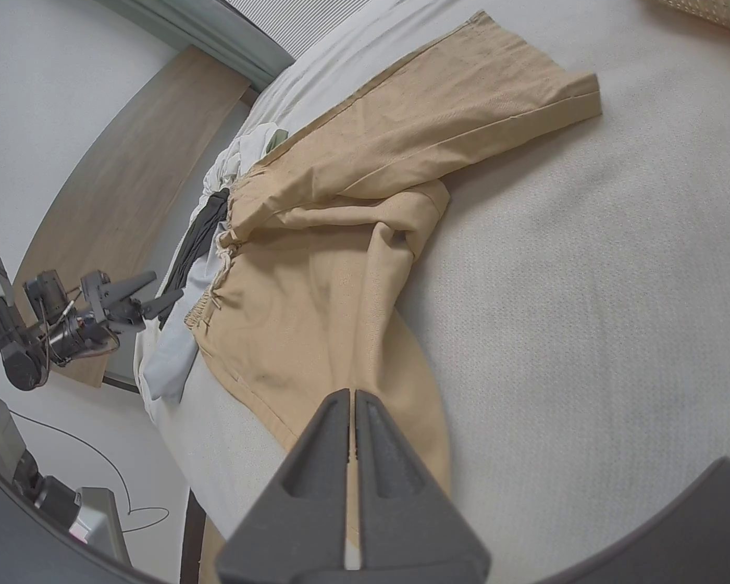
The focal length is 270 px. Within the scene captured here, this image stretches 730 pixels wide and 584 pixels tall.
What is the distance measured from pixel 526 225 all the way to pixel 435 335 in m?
0.077

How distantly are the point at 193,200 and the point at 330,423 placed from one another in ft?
3.743

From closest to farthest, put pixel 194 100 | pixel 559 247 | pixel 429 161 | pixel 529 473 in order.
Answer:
1. pixel 529 473
2. pixel 559 247
3. pixel 429 161
4. pixel 194 100

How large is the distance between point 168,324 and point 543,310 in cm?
57.7

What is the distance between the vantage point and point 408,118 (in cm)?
22.2

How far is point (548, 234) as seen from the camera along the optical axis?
0.120 meters

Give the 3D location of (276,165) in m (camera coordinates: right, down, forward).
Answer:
(-0.149, -0.212, 0.410)

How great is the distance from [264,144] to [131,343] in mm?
809

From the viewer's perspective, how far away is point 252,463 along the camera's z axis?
0.208m

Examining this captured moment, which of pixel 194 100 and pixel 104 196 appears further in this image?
pixel 194 100

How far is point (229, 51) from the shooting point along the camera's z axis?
87.3 cm

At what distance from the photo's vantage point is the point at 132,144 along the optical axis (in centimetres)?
70.1

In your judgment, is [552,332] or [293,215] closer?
[552,332]

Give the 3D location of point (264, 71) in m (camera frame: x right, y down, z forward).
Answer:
(-0.486, -1.064, 0.994)

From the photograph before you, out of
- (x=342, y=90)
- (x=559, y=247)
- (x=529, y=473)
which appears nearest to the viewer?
(x=529, y=473)

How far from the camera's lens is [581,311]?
101 mm

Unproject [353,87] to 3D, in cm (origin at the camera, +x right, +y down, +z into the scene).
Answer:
(-1.6, -31.7, 34.7)

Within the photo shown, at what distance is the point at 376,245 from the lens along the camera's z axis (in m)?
0.140

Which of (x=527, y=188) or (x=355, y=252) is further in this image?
(x=355, y=252)

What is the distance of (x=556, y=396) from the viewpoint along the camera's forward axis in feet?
0.325

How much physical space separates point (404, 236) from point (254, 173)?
397 millimetres

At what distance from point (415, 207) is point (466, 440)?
0.121 meters

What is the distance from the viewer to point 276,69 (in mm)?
990
